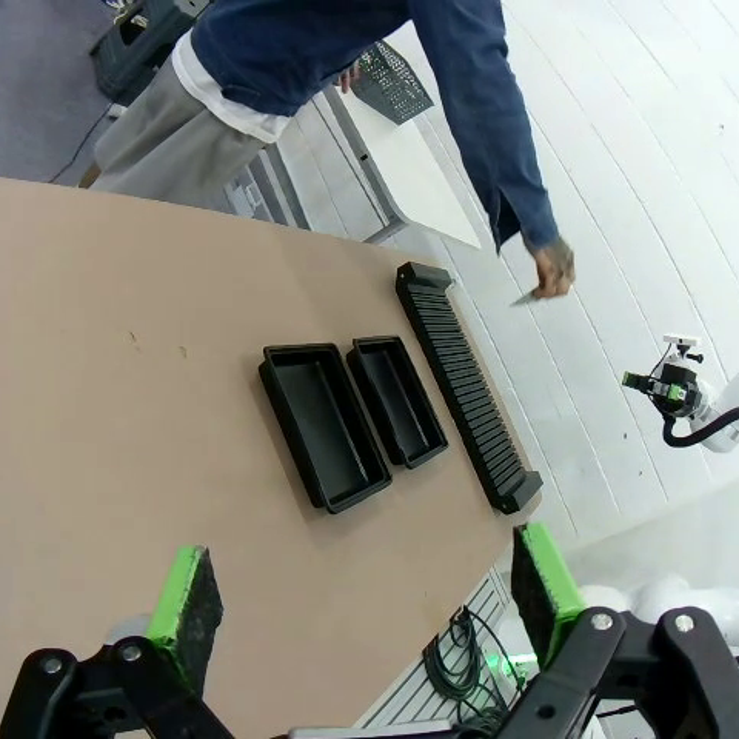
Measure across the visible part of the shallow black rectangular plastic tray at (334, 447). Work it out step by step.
True span ~ 18.7 cm
Opposite edges: (292, 346), (356, 503)
Span in the image = sqrt((356 - 292)**2 + (503 - 346)**2) = 170 px
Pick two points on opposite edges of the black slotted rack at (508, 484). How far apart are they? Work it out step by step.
True span ~ 47.4 cm
Opposite edges: (412, 263), (523, 508)
Span in the image = sqrt((523 - 412)**2 + (508 - 263)**2) = 269 px
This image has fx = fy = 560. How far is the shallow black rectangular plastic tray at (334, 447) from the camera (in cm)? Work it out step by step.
Depth = focal length * true span / span in the image = 560 * 18.7 / 170 = 61.6 cm
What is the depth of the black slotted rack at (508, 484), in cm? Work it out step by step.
Depth = focal length * true span / span in the image = 560 * 47.4 / 269 = 98.7 cm
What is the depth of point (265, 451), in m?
0.550
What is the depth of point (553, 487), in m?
2.040
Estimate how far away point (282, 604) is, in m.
0.479
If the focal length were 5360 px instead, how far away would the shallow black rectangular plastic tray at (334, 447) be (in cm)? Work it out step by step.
Depth = focal length * true span / span in the image = 5360 * 18.7 / 170 = 589.6 cm
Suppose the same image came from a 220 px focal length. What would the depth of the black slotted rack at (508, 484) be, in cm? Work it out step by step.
Depth = focal length * true span / span in the image = 220 * 47.4 / 269 = 38.8 cm
